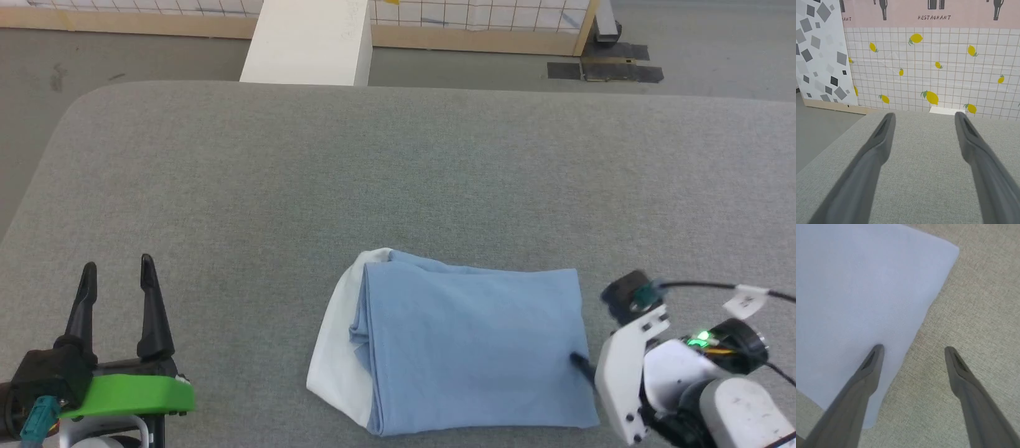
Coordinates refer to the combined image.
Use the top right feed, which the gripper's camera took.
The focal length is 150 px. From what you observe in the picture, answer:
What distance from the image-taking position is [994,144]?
0.318m

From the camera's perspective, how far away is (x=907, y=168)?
0.279 metres

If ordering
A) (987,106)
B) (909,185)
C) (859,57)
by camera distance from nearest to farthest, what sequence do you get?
1. (909,185)
2. (987,106)
3. (859,57)

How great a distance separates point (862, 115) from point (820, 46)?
1.835ft

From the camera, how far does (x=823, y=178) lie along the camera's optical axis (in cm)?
28.1

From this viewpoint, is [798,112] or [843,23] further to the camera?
[798,112]

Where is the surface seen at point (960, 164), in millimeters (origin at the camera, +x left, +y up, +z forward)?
(-96, -96, 273)

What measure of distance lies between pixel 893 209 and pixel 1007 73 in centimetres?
87.2

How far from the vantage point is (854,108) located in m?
1.231

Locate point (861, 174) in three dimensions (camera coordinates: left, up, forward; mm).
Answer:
(20, -27, 67)

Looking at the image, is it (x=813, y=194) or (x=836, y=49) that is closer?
(x=813, y=194)

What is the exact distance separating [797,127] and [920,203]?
121.7cm

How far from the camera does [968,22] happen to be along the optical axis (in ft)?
2.401

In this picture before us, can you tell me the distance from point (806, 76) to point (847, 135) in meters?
1.096

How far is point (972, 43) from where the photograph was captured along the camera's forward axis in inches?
30.32

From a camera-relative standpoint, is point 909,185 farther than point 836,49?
No

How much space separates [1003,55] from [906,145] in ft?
2.466

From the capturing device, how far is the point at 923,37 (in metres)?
0.828

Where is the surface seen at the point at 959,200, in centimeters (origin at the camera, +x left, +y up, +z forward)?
(-7.5, -13.0, 21.7)

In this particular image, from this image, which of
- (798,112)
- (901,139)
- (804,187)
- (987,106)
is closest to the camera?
(804,187)

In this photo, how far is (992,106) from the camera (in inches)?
34.97

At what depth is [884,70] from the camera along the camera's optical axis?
995mm

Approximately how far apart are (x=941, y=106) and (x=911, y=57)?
36.6cm
